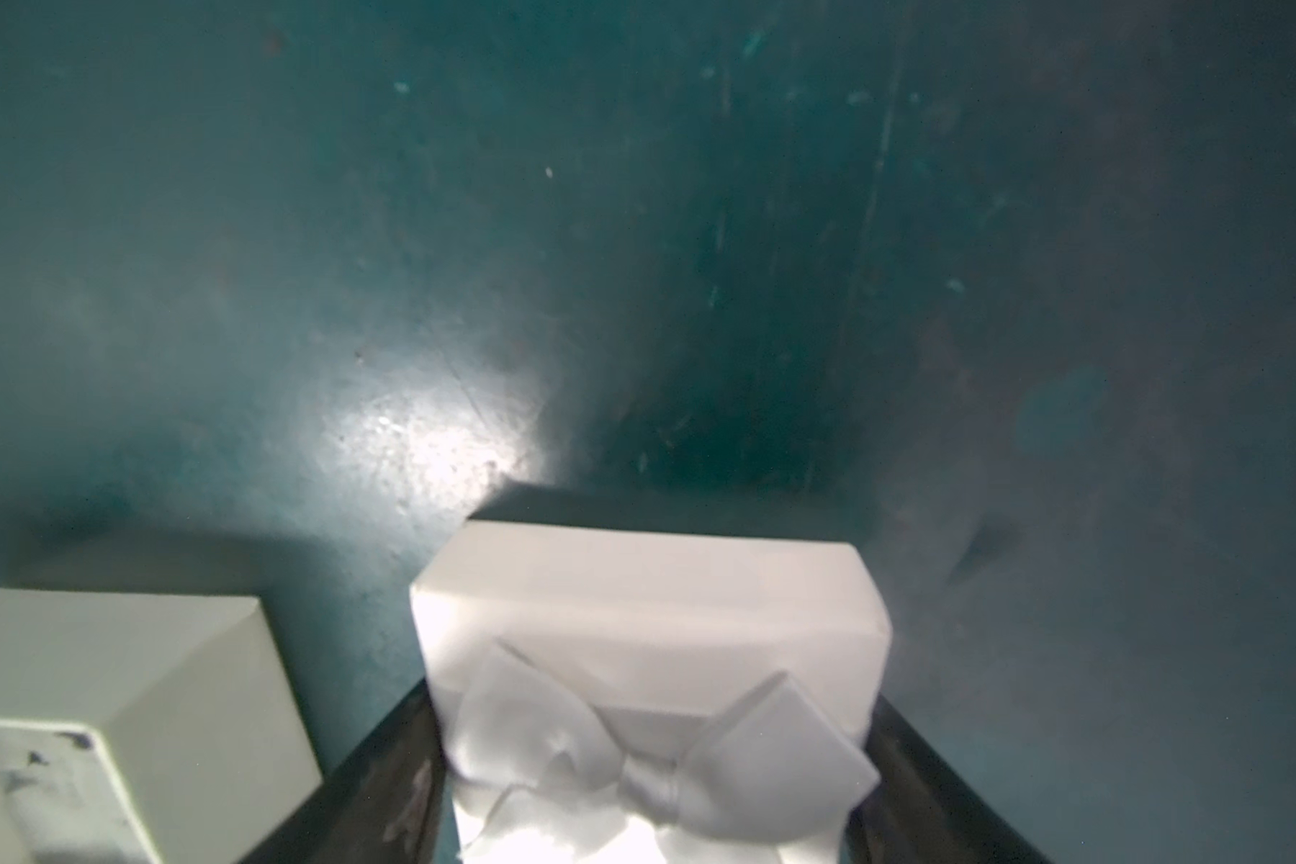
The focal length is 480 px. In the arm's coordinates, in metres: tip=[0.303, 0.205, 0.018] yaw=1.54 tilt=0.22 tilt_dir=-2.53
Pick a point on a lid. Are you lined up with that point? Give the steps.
Lid: at (644, 597)
Spot straight below the gripper: (634, 699)
Offset right in the picture: about 0.004 m
Offset up in the picture: about 0.034 m
Picture right, in the arm's axes = (cos(yaw), sin(yaw)) = (cos(1.54), sin(1.54)) = (0.031, 1.000)
Picture up, in the arm's axes = (-sin(yaw), cos(yaw)) = (-1.000, 0.031)
Move = offset right * picture right + offset up * picture up = 0.004 * (0.031, 1.000) + 0.034 * (-1.000, 0.031) = (-0.034, 0.005) m
Target = tip + move = (0.303, 0.205) + (-0.034, 0.005) = (0.269, 0.210) m
Distance to move = sqrt((-0.034)^2 + 0.005^2) = 0.034 m
Lined up (within 0.02 m)? 0.034 >= 0.02, so no
